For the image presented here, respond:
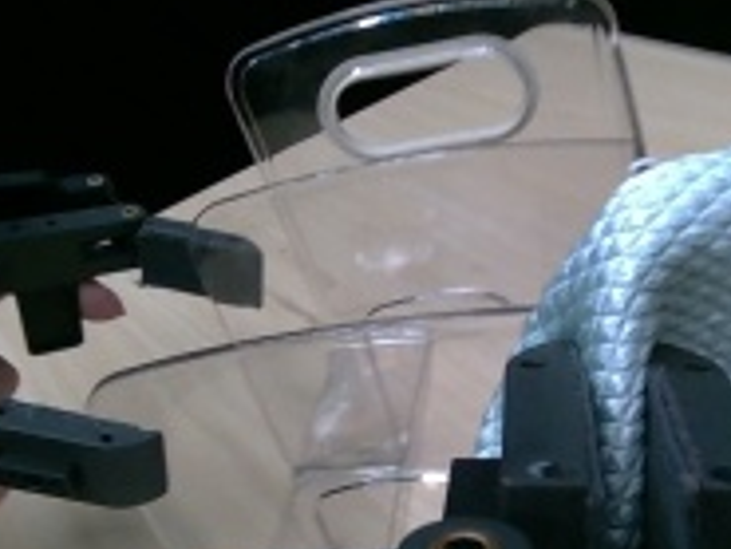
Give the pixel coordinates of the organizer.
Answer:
(436, 128)

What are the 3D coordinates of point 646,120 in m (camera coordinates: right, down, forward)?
(0.173, -0.096, 0.518)

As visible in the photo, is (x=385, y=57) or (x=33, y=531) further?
(x=33, y=531)

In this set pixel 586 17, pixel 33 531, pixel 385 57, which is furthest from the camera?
pixel 33 531

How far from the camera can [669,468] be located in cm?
7.6

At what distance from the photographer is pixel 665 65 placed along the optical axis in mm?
576

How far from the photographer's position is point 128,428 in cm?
21.9

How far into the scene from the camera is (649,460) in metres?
0.086

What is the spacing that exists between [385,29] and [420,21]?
0.013 metres

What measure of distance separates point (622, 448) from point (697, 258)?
2.5 cm

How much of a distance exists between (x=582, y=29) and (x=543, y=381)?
218mm

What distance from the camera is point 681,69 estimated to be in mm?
563

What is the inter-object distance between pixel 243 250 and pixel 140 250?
0.031 meters

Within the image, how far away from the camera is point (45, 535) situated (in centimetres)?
36.6

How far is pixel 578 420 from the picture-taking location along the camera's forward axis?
0.268 ft

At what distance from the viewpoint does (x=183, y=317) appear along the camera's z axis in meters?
0.474

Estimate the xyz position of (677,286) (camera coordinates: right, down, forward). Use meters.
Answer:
(0.037, 0.001, 0.097)

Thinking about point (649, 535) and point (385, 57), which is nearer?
point (649, 535)
